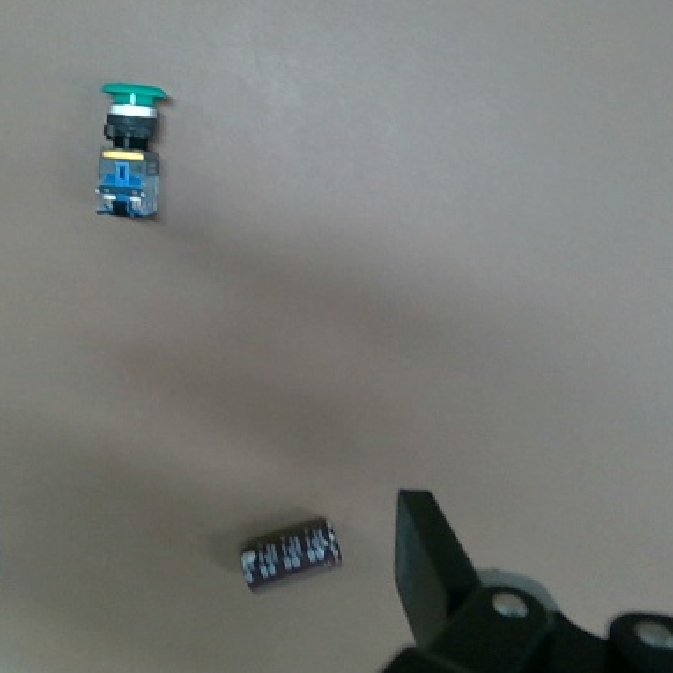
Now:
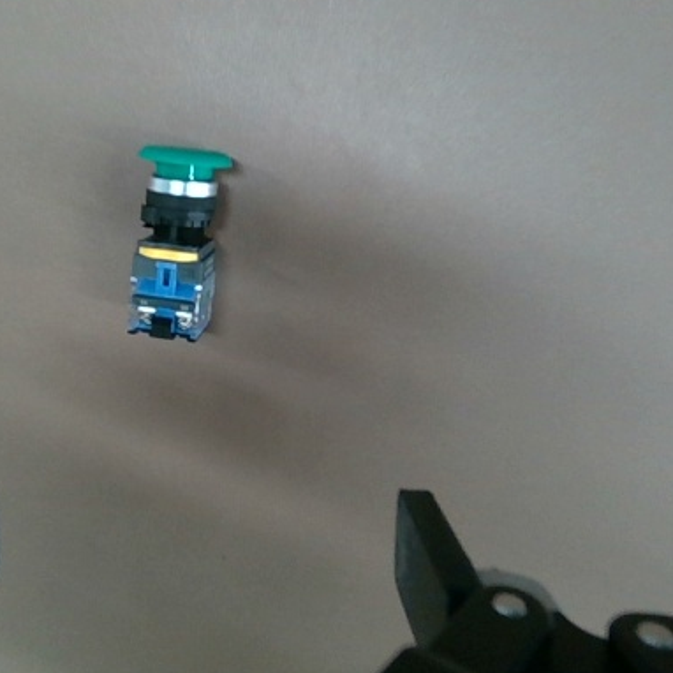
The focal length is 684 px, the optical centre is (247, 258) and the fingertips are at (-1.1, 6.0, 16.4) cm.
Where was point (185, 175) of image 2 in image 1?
[132, 100]
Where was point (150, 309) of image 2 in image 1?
[111, 196]
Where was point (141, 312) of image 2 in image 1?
[105, 199]
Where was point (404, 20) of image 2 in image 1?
out of view
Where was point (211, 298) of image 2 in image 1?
[156, 194]
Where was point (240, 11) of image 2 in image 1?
out of view
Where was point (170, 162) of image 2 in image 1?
[122, 92]
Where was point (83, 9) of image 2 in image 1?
out of view
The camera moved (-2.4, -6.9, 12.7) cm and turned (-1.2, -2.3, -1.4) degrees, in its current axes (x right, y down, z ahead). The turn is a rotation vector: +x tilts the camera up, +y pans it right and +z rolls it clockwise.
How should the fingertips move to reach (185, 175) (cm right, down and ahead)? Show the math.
Match in image 1: (132, 100)
Lens distortion: small
With the camera's turn undone = (132, 100) rotated by (1.2, 2.3, 1.4) degrees = (164, 83)
Disparity in y = 83 - 175 = -92 px
Pixels from centre = 83 - 258 = -175 px
Depth = (focal length · move down - pixels from centre · move ahead) / disparity = (684 · (-6.9) - (-175) · 12.7) / (-92) = (-4719.6 - (-2222.5)) / (-92) = -2497.1 / (-92) = 27.1 cm
Right of the camera = (x - centre x) · depth / focal length = (185 - 247) · 27.1 / 684 = -2.5 cm
Down from the camera = (y - centre y) · depth / focal length = (175 - 258) · 27.1 / 684 = -3.3 cm
From the fingertips = (right, down, depth) - fingertips = (-2.5, -3.3, 27.1) - (-1.1, 6.0, 16.4) = (-1.4, -9.3, 10.7) cm
Between the fingers? no
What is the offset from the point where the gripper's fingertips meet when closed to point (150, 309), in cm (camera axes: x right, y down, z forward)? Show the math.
Match in image 1: (111, 196)
Lens distortion: small
With the camera's turn undone = (111, 196) rotated by (1.2, 2.3, 1.4) degrees = (141, 179)
Disparity in y = 179 - 309 = -130 px
Pixels from centre = 179 - 258 = -79 px
Depth = (focal length · move down - pixels from centre · move ahead) / disparity = (684 · (-6.9) - (-79) · 12.7) / (-130) = (-4719.6 - (-1003.3)) / (-130) = -3716.3 / (-130) = 28.6 cm
Right of the camera = (x - centre x) · depth / focal length = (150 - 247) · 28.6 / 684 = -4.1 cm
Down from the camera = (y - centre y) · depth / focal length = (309 - 258) · 28.6 / 684 = 2.1 cm
From the fingertips = (right, down, depth) - fingertips = (-4.1, 2.1, 28.6) - (-1.1, 6.0, 16.4) = (-3.0, -3.9, 12.2) cm
Between the fingers? no
